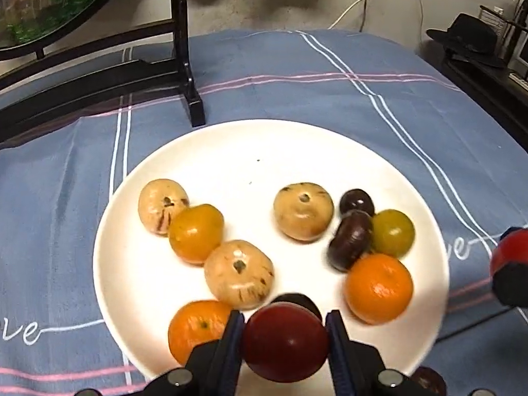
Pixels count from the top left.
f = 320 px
The camera is separated from the dark red tomato by 103mm.
To fit around the dark red tomato, the fingers should spread 31mm.
Of the black stand and the blue tablecloth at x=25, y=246, the camera is farther from the black stand.
The distance between the lens and the white plate is 289mm.
